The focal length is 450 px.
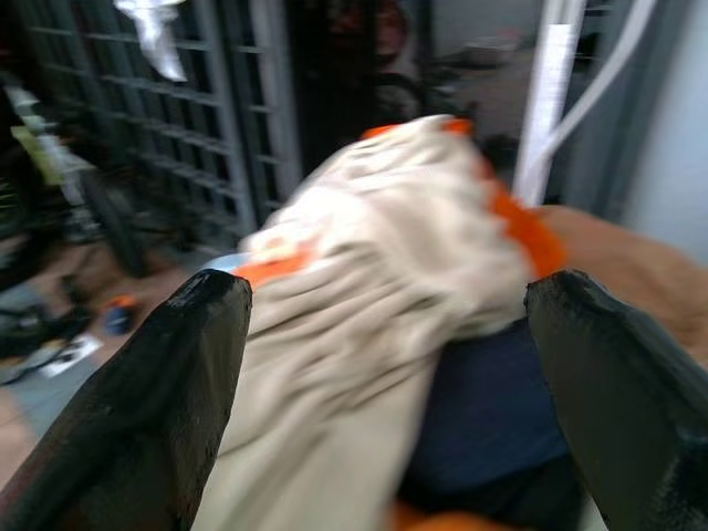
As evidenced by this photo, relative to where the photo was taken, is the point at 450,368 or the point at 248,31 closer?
the point at 450,368

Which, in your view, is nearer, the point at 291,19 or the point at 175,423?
the point at 175,423

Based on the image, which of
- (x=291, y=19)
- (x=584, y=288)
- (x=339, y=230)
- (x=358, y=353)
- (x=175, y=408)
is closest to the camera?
(x=175, y=408)

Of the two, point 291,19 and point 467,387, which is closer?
point 467,387

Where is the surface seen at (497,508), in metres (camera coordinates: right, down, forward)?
(0.051, 0.091, 0.160)

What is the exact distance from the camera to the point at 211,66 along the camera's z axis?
109.3 centimetres

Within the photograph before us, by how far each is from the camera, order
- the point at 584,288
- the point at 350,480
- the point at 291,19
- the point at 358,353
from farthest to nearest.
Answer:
1. the point at 291,19
2. the point at 358,353
3. the point at 350,480
4. the point at 584,288

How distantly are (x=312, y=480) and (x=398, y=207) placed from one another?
122mm

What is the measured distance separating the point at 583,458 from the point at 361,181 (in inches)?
7.42

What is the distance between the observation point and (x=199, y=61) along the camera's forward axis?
45.97 inches

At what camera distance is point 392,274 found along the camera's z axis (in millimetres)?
192

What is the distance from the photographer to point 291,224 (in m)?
0.26

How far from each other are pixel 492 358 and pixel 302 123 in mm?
965

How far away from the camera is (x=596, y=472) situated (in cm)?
7.5

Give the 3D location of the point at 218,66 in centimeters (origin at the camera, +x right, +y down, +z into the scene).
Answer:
(-33.3, -46.5, 108.4)

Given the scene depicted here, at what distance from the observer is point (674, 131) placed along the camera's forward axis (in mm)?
613

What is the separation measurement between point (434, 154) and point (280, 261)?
10.1cm

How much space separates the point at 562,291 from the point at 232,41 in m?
1.16

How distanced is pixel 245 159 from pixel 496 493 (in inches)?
45.40

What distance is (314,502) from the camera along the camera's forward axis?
141 mm

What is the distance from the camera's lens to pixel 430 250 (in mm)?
196

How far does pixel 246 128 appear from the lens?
1169 millimetres

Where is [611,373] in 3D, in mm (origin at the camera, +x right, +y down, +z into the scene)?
(41, 18, 70)
